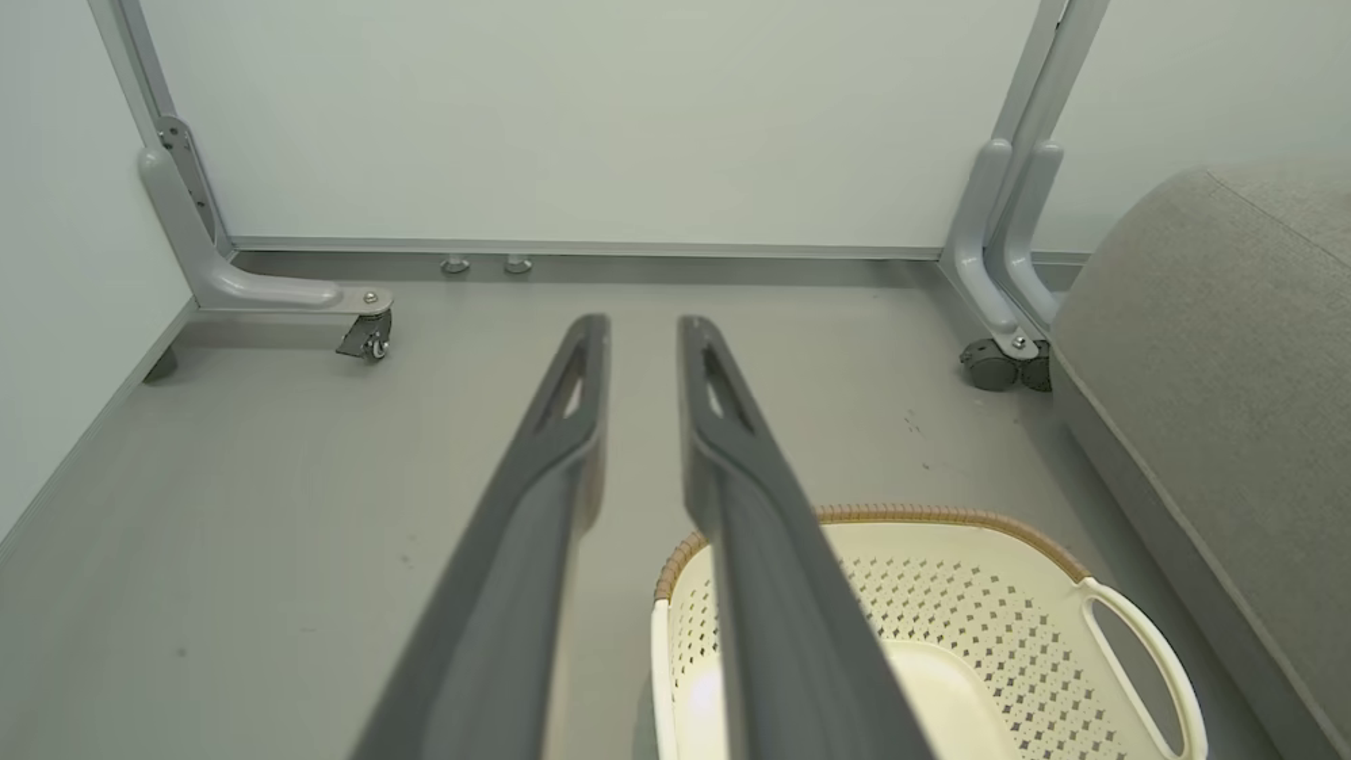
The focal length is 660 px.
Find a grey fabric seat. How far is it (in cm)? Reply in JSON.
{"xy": [1269, 366], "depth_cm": 45.1}
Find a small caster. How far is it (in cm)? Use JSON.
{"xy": [992, 370], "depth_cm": 77.7}
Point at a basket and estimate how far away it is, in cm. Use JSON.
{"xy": [975, 589], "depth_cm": 48.9}
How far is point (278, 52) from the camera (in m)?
0.70
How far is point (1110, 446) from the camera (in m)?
0.60
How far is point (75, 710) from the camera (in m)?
0.48
